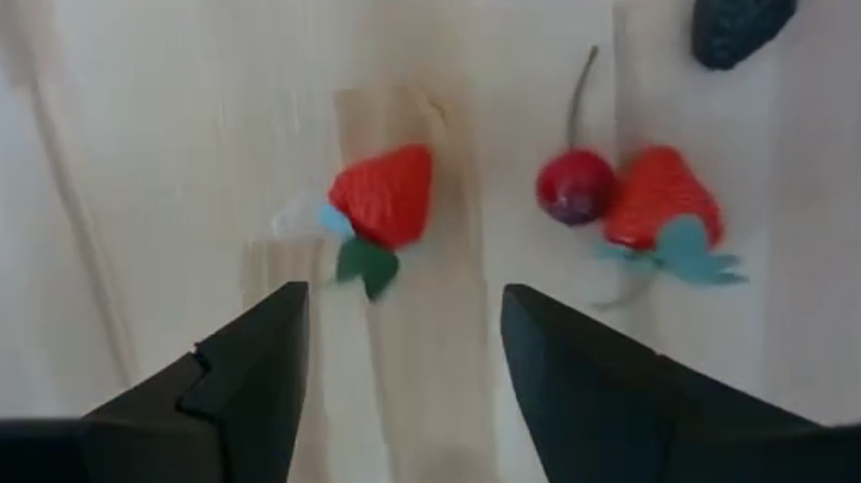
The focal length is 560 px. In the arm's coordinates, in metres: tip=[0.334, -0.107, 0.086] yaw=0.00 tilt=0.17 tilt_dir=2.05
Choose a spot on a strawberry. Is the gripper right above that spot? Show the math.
Strawberry: pixel (383, 197)
Where the gripper would land: (406, 235)
Gap right in the image ≈ -0.007 m
Gap up in the image ≈ 0.012 m
Image right, in the arm's axes = (cos(yaw), sin(yaw)) = (cos(0.00), sin(0.00)) = (1.000, 0.000)
Image up, in the arm's axes = (-sin(yaw), cos(yaw)) = (0.000, 1.000)
Move = gap right · image right + gap up · image up = -0.007 · (1.000, 0.000) + 0.012 · (0.000, 1.000) = (-0.007, 0.012) m
Target = tip + move = (0.334, -0.107) + (-0.007, 0.012) = (0.327, -0.095) m
Distance to move = √((-0.007)² + 0.012²) = 0.014 m
Lined up (within 0.02 m)? 0.014 < 0.02, so yes
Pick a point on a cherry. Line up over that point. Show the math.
Cherry: pixel (576, 183)
Where the gripper would land: (406, 235)
Gap right in the image ≈ 0.051 m
Gap up in the image ≈ 0.016 m
Image right, in the arm's axes = (cos(yaw), sin(yaw)) = (cos(0.00), sin(0.00)) = (1.000, 0.000)
Image up, in the arm's axes = (-sin(yaw), cos(yaw)) = (0.000, 1.000)
Move = gap right · image right + gap up · image up = 0.051 · (1.000, 0.000) + 0.016 · (0.000, 1.000) = (0.051, 0.016) m
Target = tip + move = (0.334, -0.107) + (0.051, 0.016) = (0.385, -0.091) m
Distance to move = √(0.051² + 0.016²) = 0.053 m
Lined up to begin with (within 0.02 m)? 0.053 ≥ 0.02, so no
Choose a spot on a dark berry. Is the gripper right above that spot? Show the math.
Dark berry: pixel (743, 16)
Where the gripper would land: (406, 235)
Gap right in the image ≈ 0.092 m
Gap up in the image ≈ 0.063 m
Image right, in the arm's axes = (cos(yaw), sin(yaw)) = (cos(0.00), sin(0.00)) = (1.000, 0.000)
Image up, in the arm's axes = (-sin(yaw), cos(yaw)) = (0.000, 1.000)
Move = gap right · image right + gap up · image up = 0.092 · (1.000, 0.000) + 0.063 · (0.000, 1.000) = (0.092, 0.063) m
Target = tip + move = (0.334, -0.107) + (0.092, 0.063) = (0.426, -0.044) m
Distance to move = √(0.092² + 0.063²) = 0.112 m
Lined up (within 0.02 m)? 0.112 ≥ 0.02, so no
